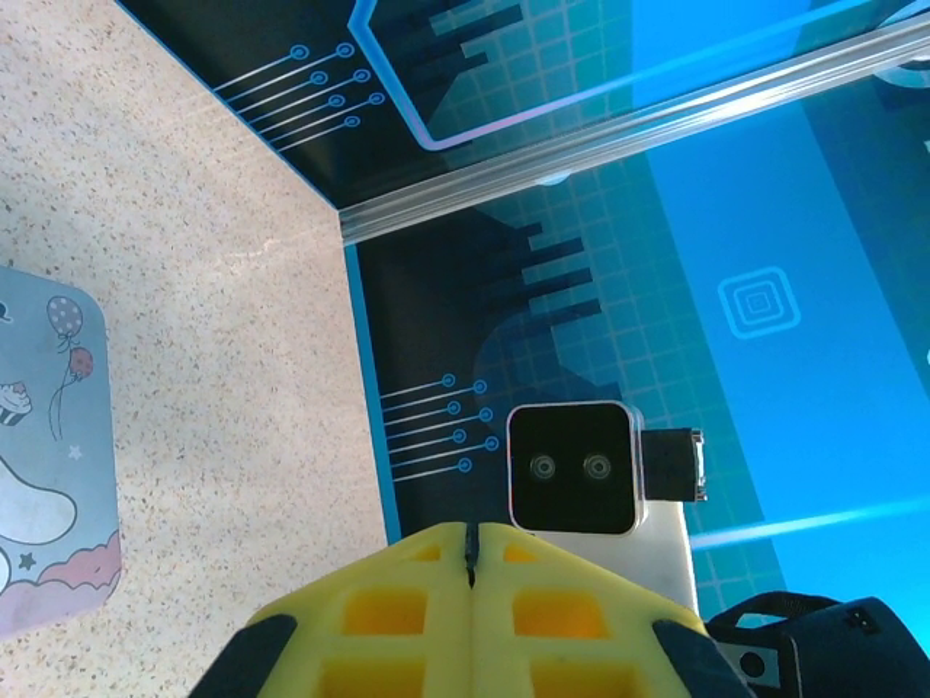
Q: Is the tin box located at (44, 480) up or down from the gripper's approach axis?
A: down
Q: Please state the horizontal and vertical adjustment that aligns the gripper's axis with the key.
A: left 0 millimetres, then up 11 millimetres
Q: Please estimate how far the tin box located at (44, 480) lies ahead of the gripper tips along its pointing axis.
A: about 88 millimetres
